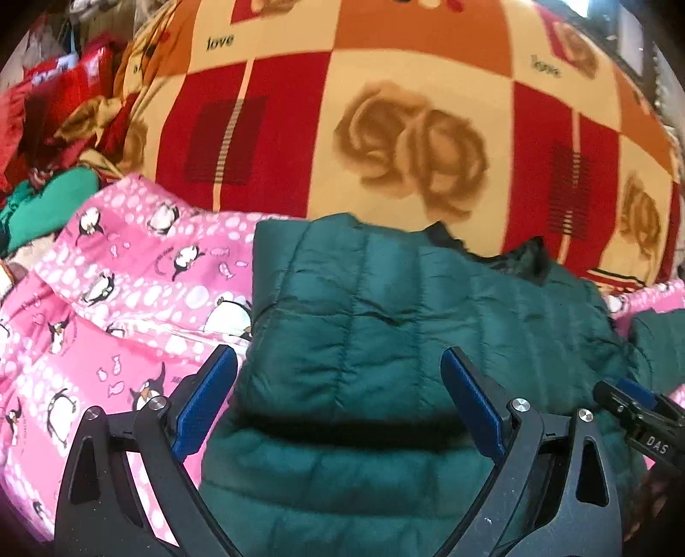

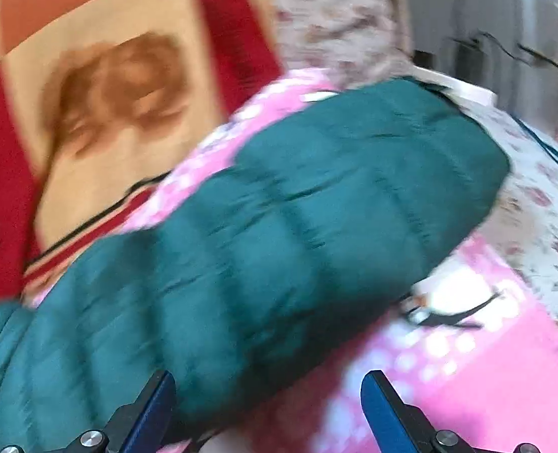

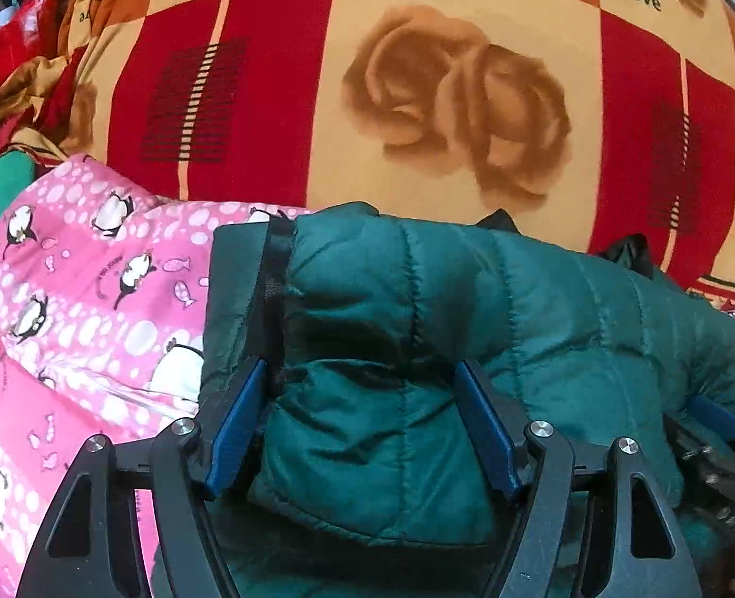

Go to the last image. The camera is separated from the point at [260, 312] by 117 mm.
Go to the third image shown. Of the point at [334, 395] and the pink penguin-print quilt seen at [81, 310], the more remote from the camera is the pink penguin-print quilt seen at [81, 310].
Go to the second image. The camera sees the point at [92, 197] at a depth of 283 mm.
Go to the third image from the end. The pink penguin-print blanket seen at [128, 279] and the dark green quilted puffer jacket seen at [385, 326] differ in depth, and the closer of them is the dark green quilted puffer jacket.
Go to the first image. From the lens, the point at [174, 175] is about 332 mm away.
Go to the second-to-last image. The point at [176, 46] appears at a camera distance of 297 mm.
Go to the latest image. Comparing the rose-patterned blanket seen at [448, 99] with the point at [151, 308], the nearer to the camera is the point at [151, 308].
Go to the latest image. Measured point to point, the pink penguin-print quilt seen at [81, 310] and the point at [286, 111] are 241 mm apart.
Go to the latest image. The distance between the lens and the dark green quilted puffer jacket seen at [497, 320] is 123 mm.
